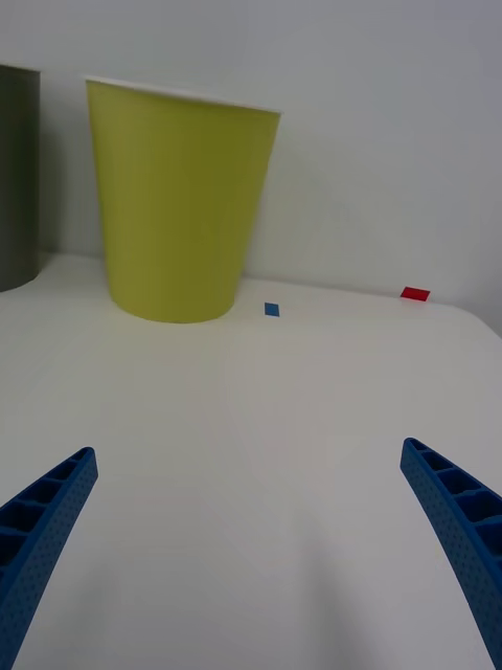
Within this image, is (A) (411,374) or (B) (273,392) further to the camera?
(A) (411,374)

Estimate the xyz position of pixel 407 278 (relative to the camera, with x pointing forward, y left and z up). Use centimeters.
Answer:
(63.5, -24.5, 8.8)

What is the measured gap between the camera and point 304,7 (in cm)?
46.1

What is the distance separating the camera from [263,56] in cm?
48.2

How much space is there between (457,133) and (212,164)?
1.184ft

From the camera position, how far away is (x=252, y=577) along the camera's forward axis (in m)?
0.228

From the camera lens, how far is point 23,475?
0.262 meters

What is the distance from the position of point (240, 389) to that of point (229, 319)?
0.451ft

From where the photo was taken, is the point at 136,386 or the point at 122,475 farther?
the point at 136,386

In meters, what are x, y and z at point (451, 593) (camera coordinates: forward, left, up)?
(0.237, -0.118, -0.150)

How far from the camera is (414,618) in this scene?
22.1cm

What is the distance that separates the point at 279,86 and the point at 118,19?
197mm

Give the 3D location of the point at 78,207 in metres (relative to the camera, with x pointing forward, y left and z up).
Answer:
(0.563, 0.235, 0.177)

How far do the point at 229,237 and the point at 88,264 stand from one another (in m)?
0.251

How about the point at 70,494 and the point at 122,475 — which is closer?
the point at 70,494

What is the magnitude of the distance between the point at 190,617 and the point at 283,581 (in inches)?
2.13

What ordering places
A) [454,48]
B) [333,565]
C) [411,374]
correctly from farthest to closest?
[454,48]
[411,374]
[333,565]

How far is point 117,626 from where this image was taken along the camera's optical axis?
19.7 cm

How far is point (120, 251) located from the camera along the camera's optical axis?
0.433 metres

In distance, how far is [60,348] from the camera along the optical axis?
0.389 m

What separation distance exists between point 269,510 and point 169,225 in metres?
0.274

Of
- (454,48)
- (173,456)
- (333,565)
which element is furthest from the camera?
(454,48)

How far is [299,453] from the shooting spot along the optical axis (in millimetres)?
317
